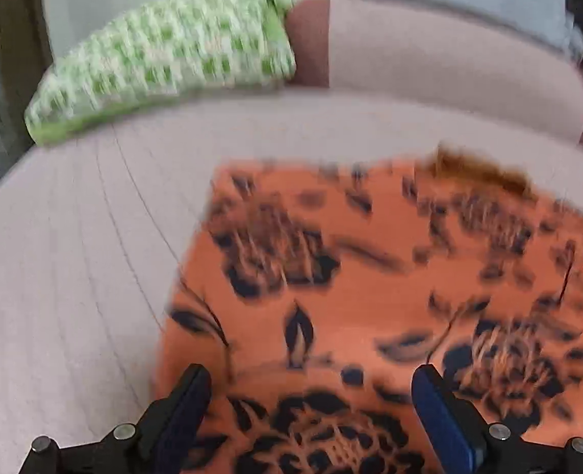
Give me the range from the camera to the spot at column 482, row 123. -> 18.7 in
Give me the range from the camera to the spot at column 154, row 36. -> 17.0 in
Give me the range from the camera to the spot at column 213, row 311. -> 5.9 in
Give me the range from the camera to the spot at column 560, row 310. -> 5.9 in
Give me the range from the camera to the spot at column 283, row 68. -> 19.5 in
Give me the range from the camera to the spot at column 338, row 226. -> 8.1 in
